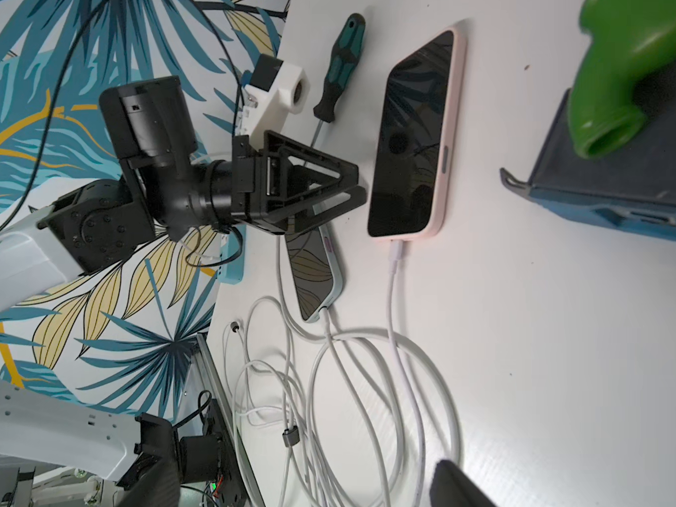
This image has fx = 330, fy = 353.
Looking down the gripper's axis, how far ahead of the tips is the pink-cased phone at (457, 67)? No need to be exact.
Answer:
around 9 inches
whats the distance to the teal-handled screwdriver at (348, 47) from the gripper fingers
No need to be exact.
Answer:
around 15 inches
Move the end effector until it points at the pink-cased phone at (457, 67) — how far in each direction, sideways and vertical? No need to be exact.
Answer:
right by 4 inches; up by 4 inches
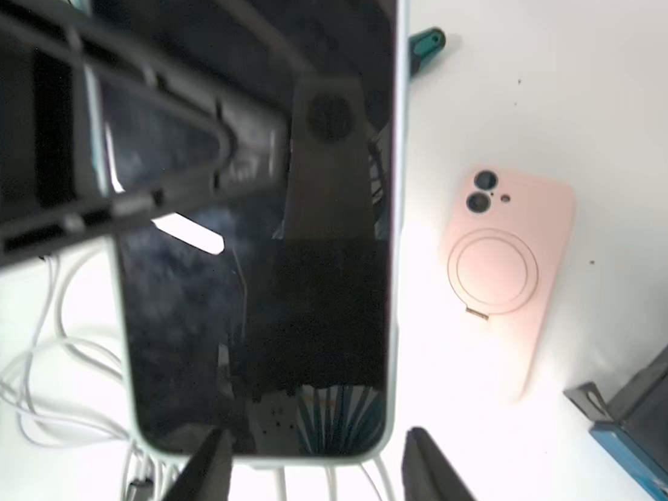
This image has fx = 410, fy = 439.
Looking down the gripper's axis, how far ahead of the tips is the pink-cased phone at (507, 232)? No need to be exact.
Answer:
around 8 inches
